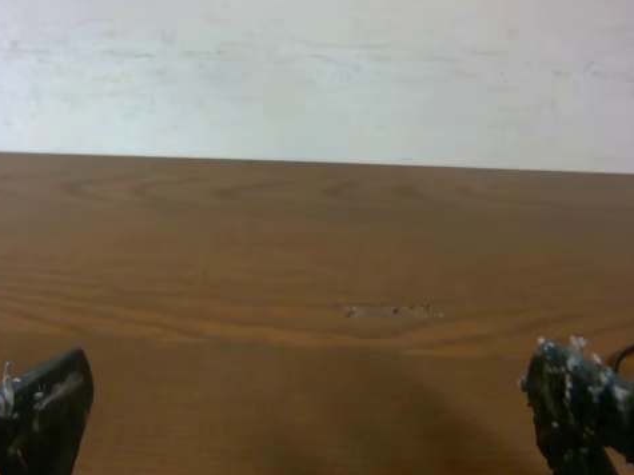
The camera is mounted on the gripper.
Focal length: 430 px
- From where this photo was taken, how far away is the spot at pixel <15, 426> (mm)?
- About 69 mm.
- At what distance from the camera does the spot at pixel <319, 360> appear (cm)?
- About 31.2 cm from the camera.
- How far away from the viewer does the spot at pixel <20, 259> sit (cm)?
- The spot at pixel <20, 259> sits about 39.8 cm away.
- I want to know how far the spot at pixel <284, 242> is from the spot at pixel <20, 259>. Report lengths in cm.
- Roughly 25.2 cm in a straight line.
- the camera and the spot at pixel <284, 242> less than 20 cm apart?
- No
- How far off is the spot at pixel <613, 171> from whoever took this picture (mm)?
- Estimated at 602 mm.
